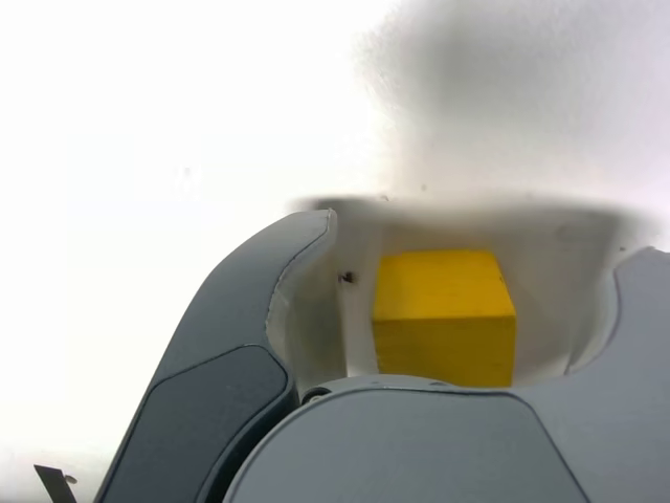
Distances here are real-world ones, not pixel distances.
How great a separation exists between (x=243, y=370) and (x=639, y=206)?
134mm

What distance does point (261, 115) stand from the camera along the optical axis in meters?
0.135

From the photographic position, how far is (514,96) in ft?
0.396

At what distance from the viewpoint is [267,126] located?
0.136m

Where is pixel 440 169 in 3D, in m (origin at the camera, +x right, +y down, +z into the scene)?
(0.036, -0.027, 0.134)

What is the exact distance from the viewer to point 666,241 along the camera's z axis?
0.443 ft

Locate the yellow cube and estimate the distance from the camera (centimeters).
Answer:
(445, 328), 11.7 centimeters

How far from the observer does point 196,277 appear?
17.2 cm

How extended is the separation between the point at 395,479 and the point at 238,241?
0.123 meters

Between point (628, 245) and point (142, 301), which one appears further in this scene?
point (142, 301)

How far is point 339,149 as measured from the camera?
0.447ft

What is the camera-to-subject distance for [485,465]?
5.0 centimetres

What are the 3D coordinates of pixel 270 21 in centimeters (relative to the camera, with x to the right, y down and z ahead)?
(-1.8, -6.9, 12.1)

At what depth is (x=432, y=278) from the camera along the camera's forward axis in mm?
133

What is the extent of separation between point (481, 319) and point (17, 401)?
267mm

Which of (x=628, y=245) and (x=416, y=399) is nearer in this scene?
(x=416, y=399)

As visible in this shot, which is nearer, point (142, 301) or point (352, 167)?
point (352, 167)

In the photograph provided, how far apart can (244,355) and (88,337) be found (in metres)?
0.167
